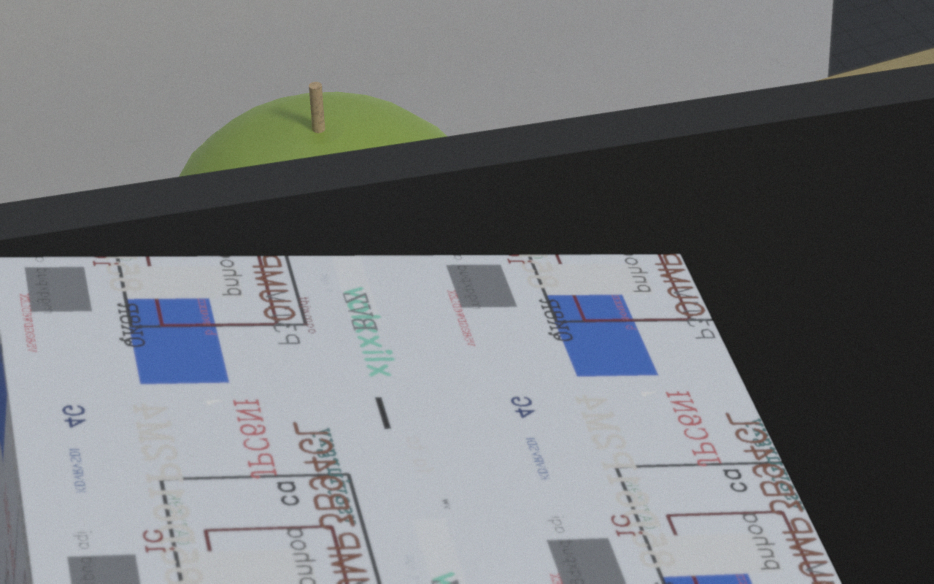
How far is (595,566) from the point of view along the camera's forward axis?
0.979 ft

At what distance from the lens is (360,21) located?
2.153ft

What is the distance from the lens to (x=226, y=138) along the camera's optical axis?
51.1 centimetres

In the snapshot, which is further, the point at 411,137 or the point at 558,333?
the point at 411,137

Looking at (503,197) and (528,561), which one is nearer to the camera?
(528,561)

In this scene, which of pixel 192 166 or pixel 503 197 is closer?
pixel 503 197

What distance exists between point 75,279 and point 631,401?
0.234 feet

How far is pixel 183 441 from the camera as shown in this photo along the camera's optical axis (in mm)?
306

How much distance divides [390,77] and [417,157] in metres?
0.273

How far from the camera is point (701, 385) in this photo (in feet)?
1.083

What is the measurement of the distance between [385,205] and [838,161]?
0.238ft

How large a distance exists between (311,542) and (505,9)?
0.392 metres

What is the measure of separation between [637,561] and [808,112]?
0.125 meters

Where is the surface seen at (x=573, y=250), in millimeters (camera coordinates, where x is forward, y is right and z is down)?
(410, 17, -7)

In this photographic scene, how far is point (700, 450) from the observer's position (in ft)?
1.047

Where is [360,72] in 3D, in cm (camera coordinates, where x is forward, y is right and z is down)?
(66.5, -2.7, -5.6)

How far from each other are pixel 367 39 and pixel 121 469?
0.370 m

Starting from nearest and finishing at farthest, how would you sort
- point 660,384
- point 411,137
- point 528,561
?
point 528,561
point 660,384
point 411,137

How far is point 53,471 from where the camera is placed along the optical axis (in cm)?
29.8

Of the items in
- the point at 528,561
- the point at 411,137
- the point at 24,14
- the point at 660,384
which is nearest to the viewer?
the point at 528,561

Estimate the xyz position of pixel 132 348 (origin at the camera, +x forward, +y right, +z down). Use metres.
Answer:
(0.319, -0.041, 0.007)

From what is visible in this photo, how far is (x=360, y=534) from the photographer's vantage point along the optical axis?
29.7cm

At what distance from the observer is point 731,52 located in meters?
0.712
